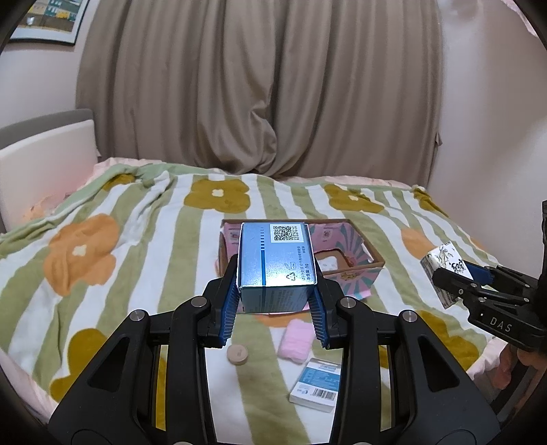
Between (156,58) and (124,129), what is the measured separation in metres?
0.363

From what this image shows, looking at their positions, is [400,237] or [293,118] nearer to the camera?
[400,237]

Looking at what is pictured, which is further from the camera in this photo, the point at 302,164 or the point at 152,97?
the point at 302,164

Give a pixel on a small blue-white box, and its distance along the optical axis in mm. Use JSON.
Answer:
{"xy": [316, 383], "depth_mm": 237}

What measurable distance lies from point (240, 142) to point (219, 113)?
6.37 inches

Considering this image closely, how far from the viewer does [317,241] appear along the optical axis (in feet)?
1.776

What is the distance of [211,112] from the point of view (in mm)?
802

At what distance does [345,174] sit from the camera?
3.737 ft

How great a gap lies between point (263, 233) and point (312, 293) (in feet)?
0.133

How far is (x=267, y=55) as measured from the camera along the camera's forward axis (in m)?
0.729

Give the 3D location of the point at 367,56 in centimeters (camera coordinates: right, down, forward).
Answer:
(51.9, -86.5, 84.9)

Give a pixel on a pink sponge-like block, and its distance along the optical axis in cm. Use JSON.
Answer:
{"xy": [295, 339], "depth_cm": 31.5}

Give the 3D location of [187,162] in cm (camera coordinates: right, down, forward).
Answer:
(-39.8, -22.9, 90.6)

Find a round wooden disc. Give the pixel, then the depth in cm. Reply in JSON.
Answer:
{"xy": [237, 354], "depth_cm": 29.2}

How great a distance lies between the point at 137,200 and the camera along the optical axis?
1.984 ft

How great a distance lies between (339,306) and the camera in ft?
0.249

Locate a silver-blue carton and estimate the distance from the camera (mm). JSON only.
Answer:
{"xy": [276, 260], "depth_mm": 102}

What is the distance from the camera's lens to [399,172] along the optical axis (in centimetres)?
115.6

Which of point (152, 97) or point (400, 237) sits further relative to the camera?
point (152, 97)

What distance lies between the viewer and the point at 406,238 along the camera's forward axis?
0.617m

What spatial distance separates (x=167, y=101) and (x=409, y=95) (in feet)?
4.365

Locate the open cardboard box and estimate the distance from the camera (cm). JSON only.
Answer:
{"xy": [372, 264], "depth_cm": 38.7}
